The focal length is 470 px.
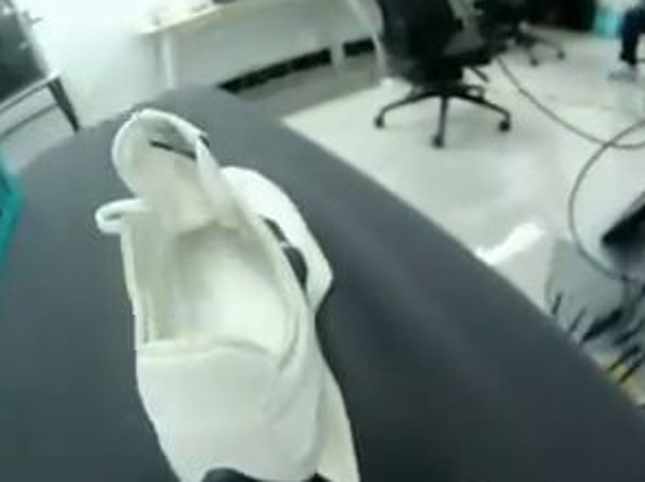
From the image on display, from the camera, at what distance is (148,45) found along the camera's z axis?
2.718 m

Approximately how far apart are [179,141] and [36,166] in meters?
0.693

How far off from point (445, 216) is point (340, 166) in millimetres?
1241

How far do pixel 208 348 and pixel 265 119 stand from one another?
519 mm

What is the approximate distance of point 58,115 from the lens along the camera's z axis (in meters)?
2.654

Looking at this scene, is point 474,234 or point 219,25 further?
point 219,25

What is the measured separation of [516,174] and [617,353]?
1035mm

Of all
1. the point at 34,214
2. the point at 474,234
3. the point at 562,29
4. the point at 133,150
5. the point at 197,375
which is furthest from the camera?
the point at 562,29

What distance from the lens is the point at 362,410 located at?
0.241 m

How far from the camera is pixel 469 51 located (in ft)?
6.168

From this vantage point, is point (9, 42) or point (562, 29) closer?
point (9, 42)

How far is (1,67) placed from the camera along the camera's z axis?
6.605 feet

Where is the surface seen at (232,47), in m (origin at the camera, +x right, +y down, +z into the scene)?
(-0.600, -1.396, 3.067)

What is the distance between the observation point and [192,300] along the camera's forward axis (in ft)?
0.697

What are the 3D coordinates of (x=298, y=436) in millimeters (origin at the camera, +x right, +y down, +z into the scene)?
(-8, 73, 163)

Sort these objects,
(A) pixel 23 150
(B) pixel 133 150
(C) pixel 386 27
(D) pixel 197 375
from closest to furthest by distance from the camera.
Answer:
(D) pixel 197 375 → (B) pixel 133 150 → (C) pixel 386 27 → (A) pixel 23 150

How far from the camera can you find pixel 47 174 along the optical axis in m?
0.673

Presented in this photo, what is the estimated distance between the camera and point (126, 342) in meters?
0.317

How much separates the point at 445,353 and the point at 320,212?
181mm

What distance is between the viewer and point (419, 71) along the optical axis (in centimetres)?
196.7

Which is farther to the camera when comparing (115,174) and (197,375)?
(115,174)

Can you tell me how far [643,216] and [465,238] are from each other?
707 millimetres

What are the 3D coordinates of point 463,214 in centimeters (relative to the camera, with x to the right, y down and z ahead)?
(50.4, -10.6, 162.4)
